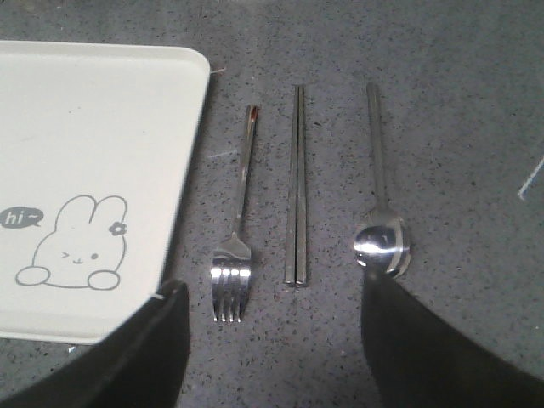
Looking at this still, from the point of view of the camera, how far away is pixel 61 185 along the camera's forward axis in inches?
12.23

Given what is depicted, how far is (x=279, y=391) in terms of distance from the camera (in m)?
0.231

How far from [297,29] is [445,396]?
403 millimetres

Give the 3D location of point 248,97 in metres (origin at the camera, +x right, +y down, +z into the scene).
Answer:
(-0.018, -0.084, 0.364)

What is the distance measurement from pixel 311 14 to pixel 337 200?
0.231m

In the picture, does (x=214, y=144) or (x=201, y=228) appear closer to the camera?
(x=201, y=228)

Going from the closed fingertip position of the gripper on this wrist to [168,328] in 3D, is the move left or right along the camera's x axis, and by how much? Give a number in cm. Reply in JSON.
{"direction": "left", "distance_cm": 2.6}

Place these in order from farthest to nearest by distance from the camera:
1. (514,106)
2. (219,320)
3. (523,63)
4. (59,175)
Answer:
(523,63) → (514,106) → (59,175) → (219,320)

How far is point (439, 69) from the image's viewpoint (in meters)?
0.380

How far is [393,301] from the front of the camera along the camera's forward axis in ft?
0.313

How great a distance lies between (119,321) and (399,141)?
240 mm

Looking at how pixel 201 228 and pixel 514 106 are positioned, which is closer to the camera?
pixel 201 228

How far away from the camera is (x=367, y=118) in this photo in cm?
34.7

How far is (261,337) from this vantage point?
248mm

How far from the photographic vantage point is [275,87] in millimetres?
371

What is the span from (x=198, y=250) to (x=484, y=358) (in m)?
0.224

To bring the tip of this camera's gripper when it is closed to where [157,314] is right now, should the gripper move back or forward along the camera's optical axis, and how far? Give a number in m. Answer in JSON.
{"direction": "back", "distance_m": 0.024}

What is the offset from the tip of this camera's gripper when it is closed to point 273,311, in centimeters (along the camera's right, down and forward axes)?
(-0.1, 4.0, 14.0)

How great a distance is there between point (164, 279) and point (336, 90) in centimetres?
21.6

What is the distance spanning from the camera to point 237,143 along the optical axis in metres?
0.334

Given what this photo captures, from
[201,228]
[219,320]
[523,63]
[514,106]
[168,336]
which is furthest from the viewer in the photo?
[523,63]

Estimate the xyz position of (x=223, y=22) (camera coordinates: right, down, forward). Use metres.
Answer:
(-0.047, -0.174, 0.427)

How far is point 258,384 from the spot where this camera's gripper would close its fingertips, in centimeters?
13.8

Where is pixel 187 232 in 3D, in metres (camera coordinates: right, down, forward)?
(-0.056, 0.026, 0.288)

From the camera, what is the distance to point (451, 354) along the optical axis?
0.245 feet

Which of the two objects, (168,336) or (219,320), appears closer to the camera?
(168,336)

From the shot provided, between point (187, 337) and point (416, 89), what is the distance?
0.321m
